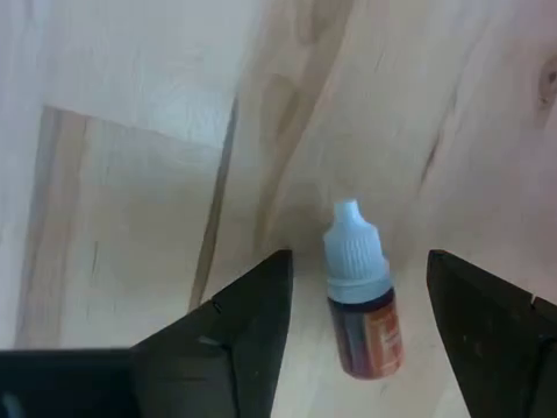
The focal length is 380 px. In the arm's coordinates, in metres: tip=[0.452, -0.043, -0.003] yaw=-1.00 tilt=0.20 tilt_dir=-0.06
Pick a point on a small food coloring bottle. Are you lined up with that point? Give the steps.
Small food coloring bottle: at (358, 304)
Going straight down, the gripper lands at: (368, 273)
Offset right in the image ≈ -0.006 m
Offset up in the image ≈ -0.002 m
Image right, in the arm's axes = (cos(yaw), sin(yaw)) = (cos(-1.00), sin(-1.00)) = (0.540, -0.841)
Image up, in the arm's axes = (-sin(yaw), cos(yaw)) = (0.841, 0.540)
Move = offset right × image right + offset up × image up = -0.006 × (0.540, -0.841) + (-0.002) × (0.841, 0.540) = (-0.005, 0.004) m
Goal = tip + move = (0.452, -0.043) + (-0.005, 0.004) = (0.447, -0.039) m
Length of the move = √((-0.005)² + 0.004²) = 0.006 m
Lined up (within 0.02 m)? 0.006 < 0.02, so yes
